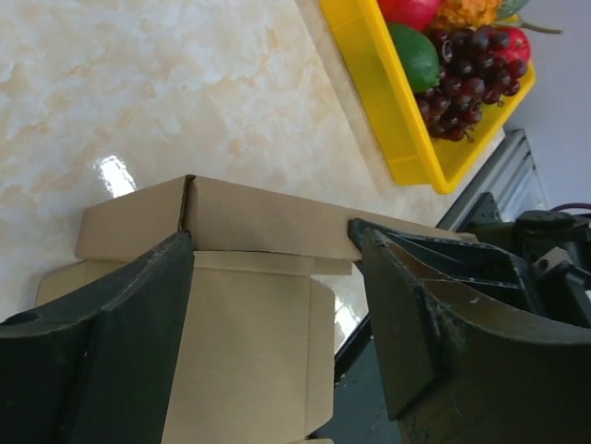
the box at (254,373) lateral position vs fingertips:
Left 1.6 centimetres
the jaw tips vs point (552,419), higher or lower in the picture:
Higher
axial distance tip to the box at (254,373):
1.6 centimetres
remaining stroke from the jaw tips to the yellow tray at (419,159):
21.5 centimetres
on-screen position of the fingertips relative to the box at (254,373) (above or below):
Above
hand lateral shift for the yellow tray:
Right 14.5 centimetres
